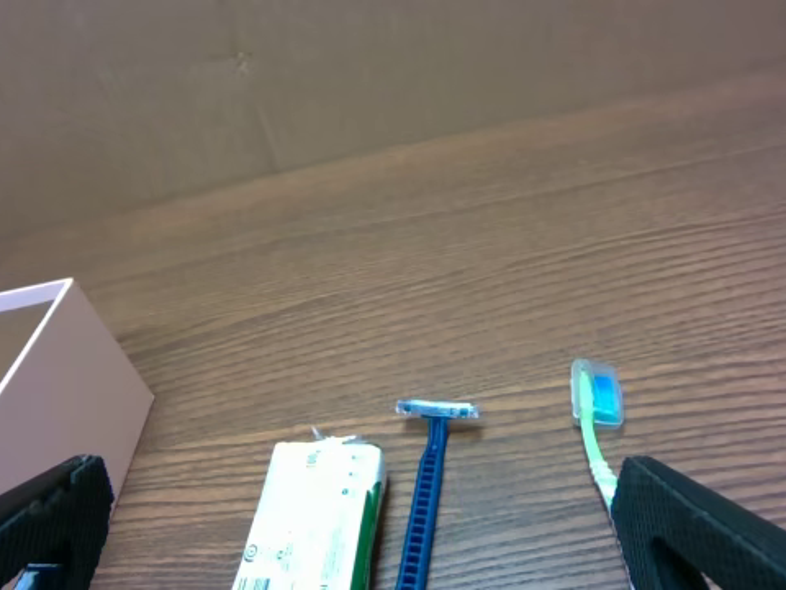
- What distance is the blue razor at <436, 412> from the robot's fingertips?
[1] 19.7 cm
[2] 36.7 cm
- 1
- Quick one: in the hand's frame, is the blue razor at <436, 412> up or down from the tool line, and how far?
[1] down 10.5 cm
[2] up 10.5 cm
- 1
